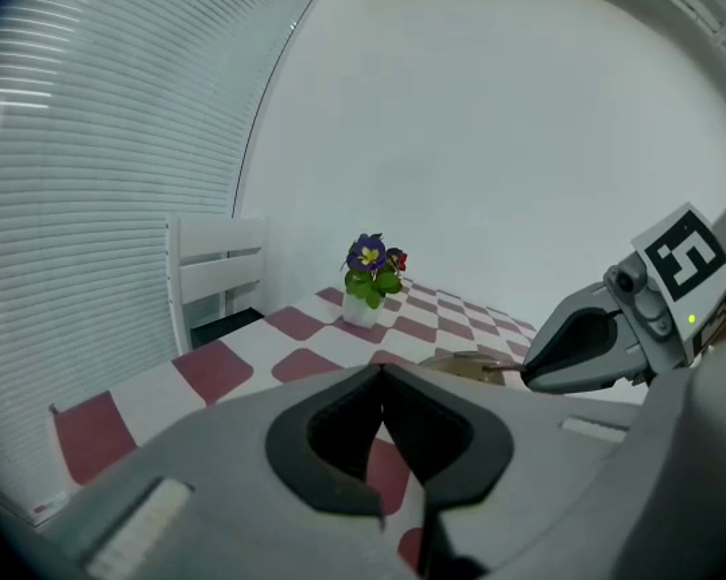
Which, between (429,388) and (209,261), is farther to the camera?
(209,261)

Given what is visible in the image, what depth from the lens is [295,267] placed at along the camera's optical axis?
878 mm

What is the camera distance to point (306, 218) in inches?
31.58

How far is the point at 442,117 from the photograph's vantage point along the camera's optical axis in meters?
0.523

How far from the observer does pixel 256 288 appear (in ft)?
2.579

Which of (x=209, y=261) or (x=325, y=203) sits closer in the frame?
(x=209, y=261)

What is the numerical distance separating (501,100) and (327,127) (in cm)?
67.2

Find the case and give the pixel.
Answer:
(462, 366)

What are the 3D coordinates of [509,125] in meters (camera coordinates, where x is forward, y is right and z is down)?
(0.450, 0.490, -0.548)

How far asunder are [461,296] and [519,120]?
667 mm

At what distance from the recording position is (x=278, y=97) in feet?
1.562

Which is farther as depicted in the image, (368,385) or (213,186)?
(213,186)

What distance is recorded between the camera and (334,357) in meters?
0.264

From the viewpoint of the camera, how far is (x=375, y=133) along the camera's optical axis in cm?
61.8

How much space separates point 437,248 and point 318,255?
46.9 cm

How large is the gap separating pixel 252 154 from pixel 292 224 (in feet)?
1.120

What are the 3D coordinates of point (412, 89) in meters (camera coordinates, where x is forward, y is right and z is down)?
(0.522, 0.169, -0.732)

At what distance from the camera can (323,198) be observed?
75.3 cm
